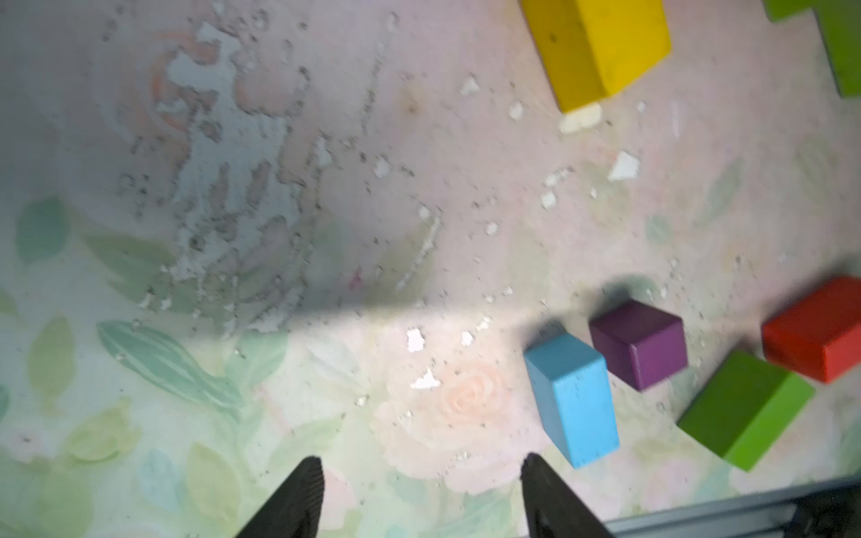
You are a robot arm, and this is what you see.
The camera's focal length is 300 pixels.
the purple cube @ <637, 341> lateral offset from the fingertips = Right: 10.3 cm.
the light-blue brick @ <572, 400> L/R of the fingertips = Right.
forward end effector travel left to the light-blue brick @ <572, 400> = 4.3 cm.
distance from camera to the purple cube @ <637, 341> = 14.5 cm.
